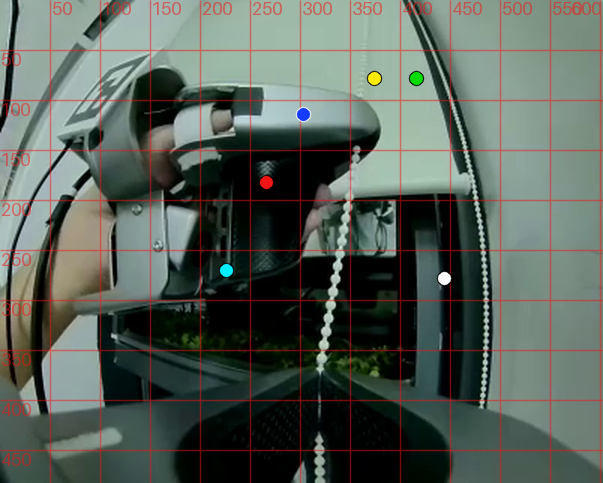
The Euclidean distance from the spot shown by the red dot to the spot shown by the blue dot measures 4.6 cm.
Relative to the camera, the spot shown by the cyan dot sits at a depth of 12.7 cm.
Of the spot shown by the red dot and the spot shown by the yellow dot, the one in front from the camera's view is the spot shown by the red dot.
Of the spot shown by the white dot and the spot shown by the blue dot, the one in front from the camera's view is the spot shown by the blue dot.
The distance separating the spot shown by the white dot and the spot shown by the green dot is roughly 27.0 cm.
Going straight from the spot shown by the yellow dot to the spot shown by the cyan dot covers 30.7 cm.
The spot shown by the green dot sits 24.9 cm from the camera.
